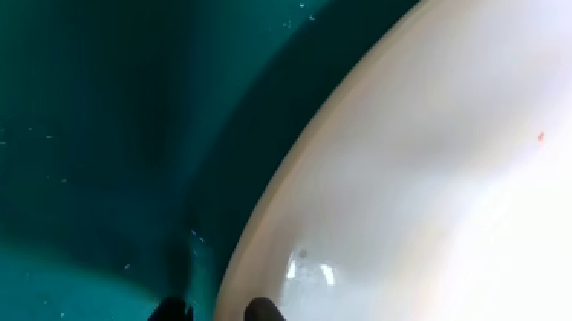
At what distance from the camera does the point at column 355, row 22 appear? 3.3 inches.
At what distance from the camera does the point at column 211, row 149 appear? 3.5 inches.
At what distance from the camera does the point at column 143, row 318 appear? 4.0 inches.
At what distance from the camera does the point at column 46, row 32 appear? 3.0 inches.
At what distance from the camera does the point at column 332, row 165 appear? 3.5 inches.
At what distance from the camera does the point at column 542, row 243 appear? 4.1 inches.
